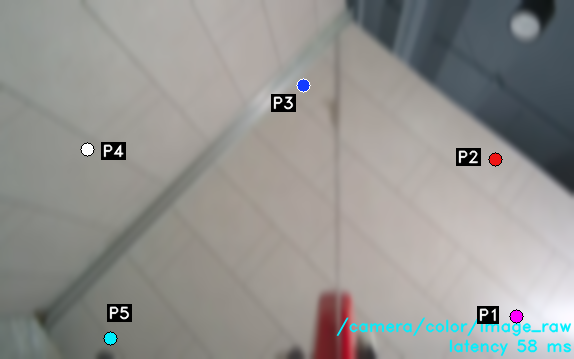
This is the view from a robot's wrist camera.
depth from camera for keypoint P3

Roughly 872 mm

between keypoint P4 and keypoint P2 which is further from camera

Keypoint P2

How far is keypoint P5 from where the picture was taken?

Roughly 784 mm

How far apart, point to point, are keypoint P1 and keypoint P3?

Roughly 676 mm

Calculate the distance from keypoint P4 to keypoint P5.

Roughly 397 mm

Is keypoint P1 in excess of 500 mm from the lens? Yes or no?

Yes

